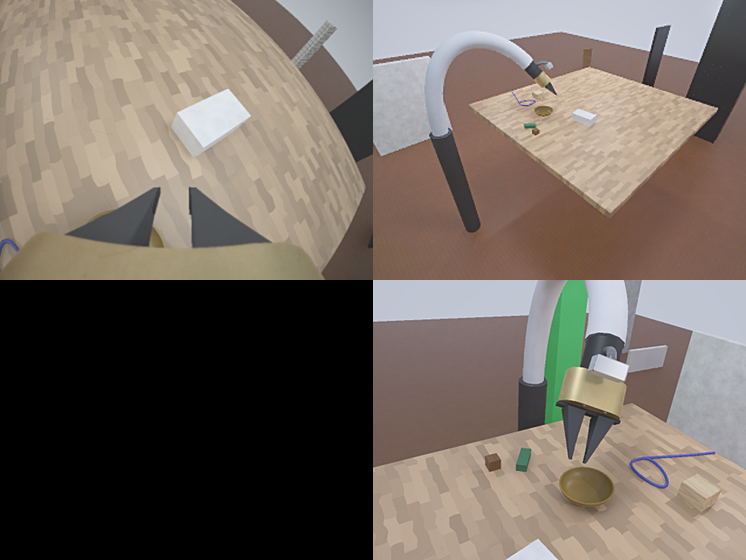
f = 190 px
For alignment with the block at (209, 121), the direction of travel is right.
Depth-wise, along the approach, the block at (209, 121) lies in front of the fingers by fourteen centimetres.
